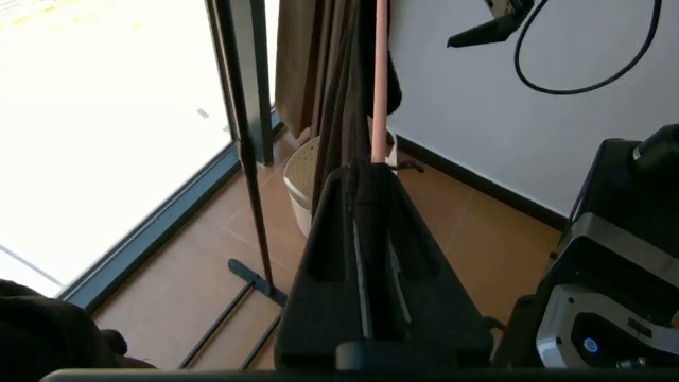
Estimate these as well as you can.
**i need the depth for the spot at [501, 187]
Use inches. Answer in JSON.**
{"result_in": 61.3}

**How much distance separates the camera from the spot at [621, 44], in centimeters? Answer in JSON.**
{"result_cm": 98.7}

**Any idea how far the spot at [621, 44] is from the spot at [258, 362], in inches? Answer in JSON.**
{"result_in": 58.1}

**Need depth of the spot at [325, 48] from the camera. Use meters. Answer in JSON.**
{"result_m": 1.264}

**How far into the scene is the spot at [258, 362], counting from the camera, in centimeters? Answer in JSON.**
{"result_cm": 111.1}

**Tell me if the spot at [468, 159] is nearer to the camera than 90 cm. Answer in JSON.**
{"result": false}

